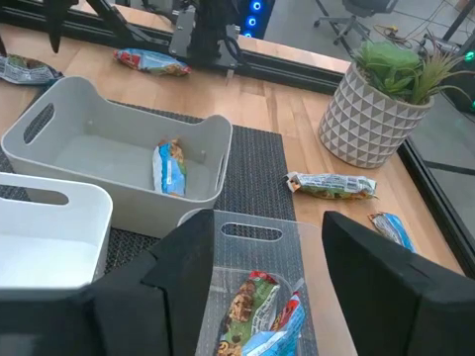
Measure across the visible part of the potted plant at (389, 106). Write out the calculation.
Physical size: about 17.5 cm
Opposite edges: (349, 163), (422, 60)
Size in pixels = sqrt((422 - 349)^2 + (163 - 60)^2) = 126 px
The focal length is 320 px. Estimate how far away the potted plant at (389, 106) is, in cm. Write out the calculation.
Distance = focal length * physical size / size in pixels = 320 * 17.5 / 126 = 44.4 cm
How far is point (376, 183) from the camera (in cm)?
49.9
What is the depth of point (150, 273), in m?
0.064
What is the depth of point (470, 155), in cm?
251.1
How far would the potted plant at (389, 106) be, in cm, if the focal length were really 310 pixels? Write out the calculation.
Distance = focal length * physical size / size in pixels = 310 * 17.5 / 126 = 43.1 cm
